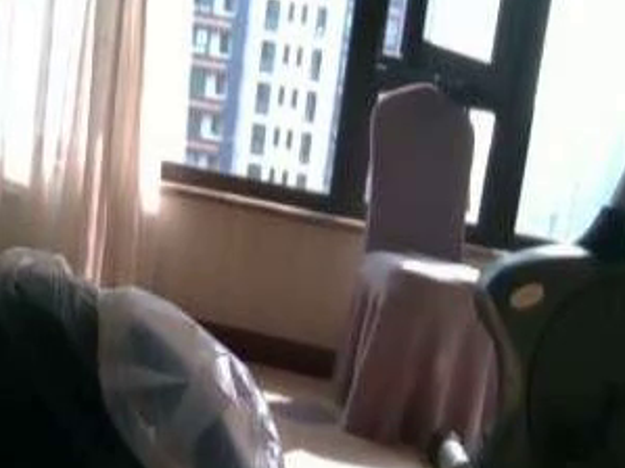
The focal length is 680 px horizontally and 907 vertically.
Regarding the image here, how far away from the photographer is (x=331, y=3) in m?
2.848

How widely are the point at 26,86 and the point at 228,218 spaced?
87.4 centimetres

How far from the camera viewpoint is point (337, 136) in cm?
286.1

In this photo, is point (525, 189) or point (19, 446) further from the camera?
point (525, 189)

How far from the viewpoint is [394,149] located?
2653 millimetres

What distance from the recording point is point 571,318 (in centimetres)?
190.9

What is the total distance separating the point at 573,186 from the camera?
2906mm

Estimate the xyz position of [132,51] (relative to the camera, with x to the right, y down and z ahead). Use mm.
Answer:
(-678, -512, 2568)

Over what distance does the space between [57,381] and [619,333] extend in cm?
193.4

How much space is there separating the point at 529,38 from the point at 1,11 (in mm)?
2051

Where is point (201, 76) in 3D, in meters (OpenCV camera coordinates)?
(-0.464, -0.484, 2.856)

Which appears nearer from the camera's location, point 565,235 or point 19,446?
point 19,446

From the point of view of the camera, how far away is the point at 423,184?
104.59 inches

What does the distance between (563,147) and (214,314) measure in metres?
1.474

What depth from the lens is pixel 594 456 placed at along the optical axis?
190.1cm

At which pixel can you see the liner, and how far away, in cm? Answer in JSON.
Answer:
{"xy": [205, 433], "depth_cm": 18.9}

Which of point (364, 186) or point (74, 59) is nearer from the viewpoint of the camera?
point (74, 59)

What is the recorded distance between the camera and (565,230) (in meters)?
2.900
